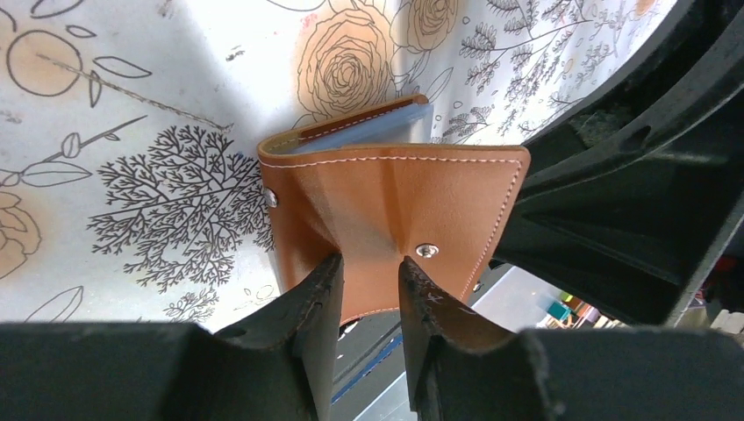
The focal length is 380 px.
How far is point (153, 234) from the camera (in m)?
0.108
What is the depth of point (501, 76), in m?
0.187
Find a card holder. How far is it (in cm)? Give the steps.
Position in the image: (375, 201)
Opposite edges: (272, 229), (521, 182)
Size in pixels = √((521 − 272)² + (229 − 182)²) = 253 px
Real size ≈ 8.5 cm
Depth = focal length × real size / size in pixels = 380 × 8.5 / 253 = 12.8 cm
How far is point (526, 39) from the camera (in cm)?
18.4
